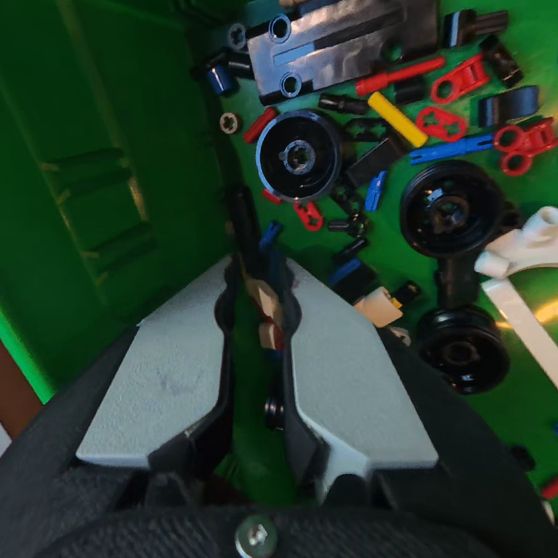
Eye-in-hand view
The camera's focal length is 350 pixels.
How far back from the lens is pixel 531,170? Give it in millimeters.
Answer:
About 120 millimeters from the camera.
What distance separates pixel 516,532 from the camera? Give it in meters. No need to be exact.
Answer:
About 0.05 meters from the camera.
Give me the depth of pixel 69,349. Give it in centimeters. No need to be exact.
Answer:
It's roughly 9 centimeters from the lens.
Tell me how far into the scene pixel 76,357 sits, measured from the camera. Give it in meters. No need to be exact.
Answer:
Depth: 0.09 meters.
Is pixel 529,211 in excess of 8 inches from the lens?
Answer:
No.
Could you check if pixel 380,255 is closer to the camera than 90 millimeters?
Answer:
No.
